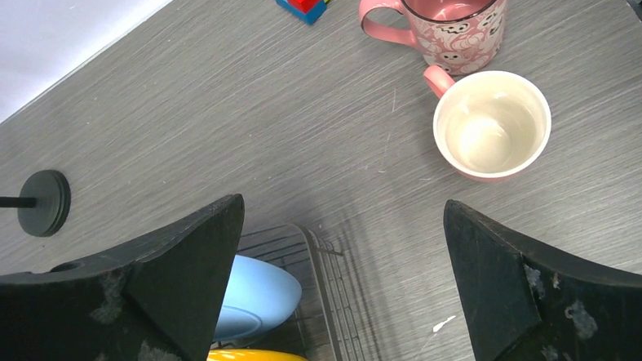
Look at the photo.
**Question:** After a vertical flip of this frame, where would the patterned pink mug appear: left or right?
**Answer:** right

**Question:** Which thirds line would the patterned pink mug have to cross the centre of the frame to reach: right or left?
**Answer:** left

